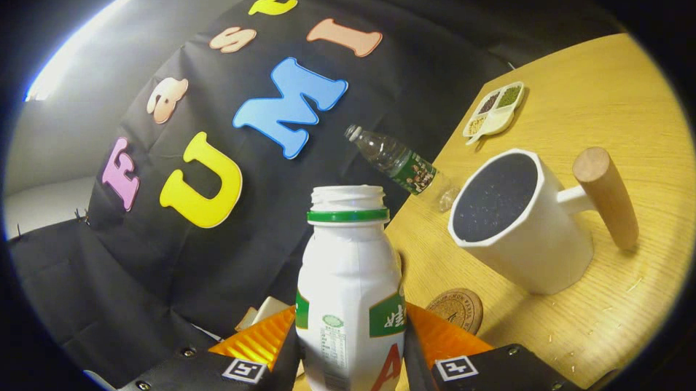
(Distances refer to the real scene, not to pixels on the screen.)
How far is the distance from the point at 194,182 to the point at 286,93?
19.01 inches

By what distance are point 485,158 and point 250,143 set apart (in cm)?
69.2

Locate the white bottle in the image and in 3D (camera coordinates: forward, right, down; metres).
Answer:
(350, 302), at (0.086, 0.001, 0.049)

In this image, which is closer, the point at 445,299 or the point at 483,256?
the point at 483,256

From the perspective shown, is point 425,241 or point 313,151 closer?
point 425,241

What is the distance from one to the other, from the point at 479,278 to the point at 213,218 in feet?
2.608

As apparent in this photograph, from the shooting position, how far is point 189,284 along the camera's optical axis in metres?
0.695

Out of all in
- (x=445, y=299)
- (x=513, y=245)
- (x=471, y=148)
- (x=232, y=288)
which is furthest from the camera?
(x=232, y=288)

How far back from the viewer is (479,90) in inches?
29.56

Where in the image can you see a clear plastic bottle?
(401, 167)

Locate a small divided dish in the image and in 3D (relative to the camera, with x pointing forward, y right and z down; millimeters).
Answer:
[495, 108], at (417, 318, -226)

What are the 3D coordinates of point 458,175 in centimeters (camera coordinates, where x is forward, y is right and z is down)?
(43.8, 21.7, -4.9)

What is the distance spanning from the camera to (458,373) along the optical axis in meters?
0.051

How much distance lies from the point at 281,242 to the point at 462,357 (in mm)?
733

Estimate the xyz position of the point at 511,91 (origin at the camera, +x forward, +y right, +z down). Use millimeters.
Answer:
(389, 358, -275)

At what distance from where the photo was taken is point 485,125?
1.380ft

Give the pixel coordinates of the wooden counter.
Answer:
[610,121]

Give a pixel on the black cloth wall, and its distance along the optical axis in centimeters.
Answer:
[188, 245], 71.0 centimeters

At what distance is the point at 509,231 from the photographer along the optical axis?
92mm

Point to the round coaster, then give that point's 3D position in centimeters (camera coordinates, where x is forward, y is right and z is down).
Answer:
[460, 308], at (18.5, 10.7, 12.2)

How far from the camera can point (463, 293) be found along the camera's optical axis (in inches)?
7.79

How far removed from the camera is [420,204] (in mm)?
518

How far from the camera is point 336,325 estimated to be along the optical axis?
8.5 cm
